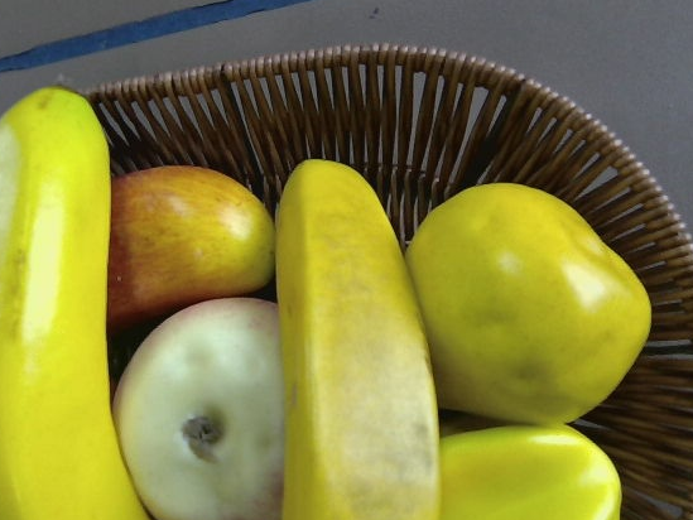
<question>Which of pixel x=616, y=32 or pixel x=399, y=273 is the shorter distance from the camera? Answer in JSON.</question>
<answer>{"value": "pixel x=399, y=273"}</answer>
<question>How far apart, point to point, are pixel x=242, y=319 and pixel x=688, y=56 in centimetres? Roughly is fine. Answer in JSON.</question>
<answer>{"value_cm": 20}</answer>
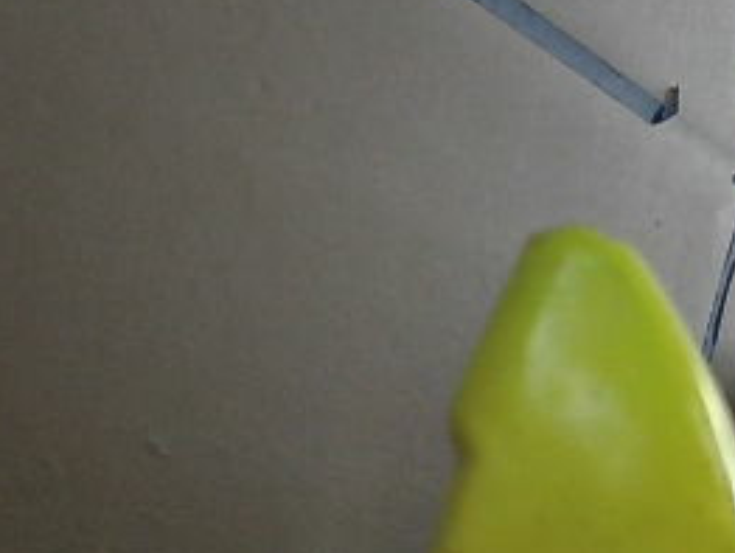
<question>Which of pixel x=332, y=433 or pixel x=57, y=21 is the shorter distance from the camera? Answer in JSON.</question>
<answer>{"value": "pixel x=57, y=21"}</answer>
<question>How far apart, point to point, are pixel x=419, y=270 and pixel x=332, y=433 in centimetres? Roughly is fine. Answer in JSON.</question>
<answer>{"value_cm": 6}</answer>
